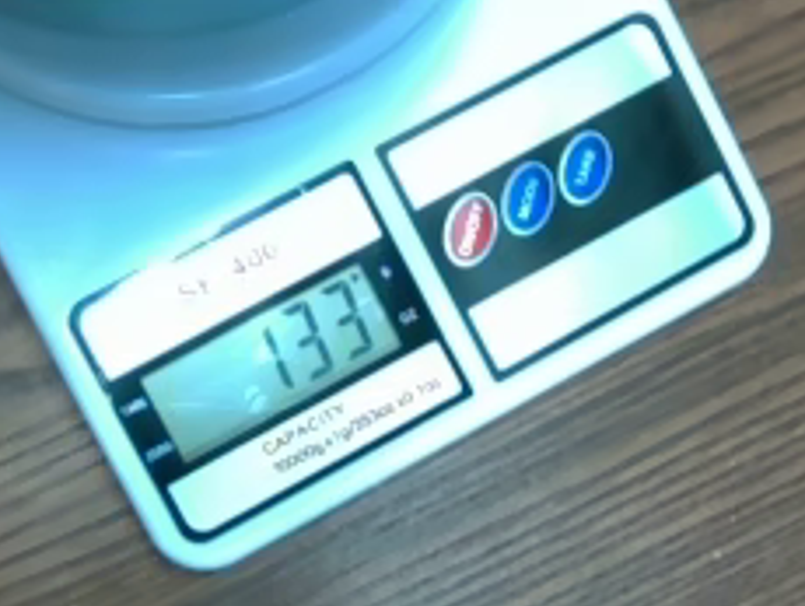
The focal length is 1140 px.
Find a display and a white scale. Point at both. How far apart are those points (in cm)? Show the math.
Display: pixel (313, 338), depth ≈ 23.7 cm
White scale: pixel (351, 211), depth ≈ 23.7 cm
Offset in the image plane ≈ 2.7 cm
Depth offset = 23.7 - 23.7 = 0.0 cm
Straight-line distance = √(offset in the image plane² + depth offset²) = √(2.7² + 0.0²) = 2.7 cm
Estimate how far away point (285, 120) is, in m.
0.236
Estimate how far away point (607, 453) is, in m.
0.257
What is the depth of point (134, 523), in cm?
25.0
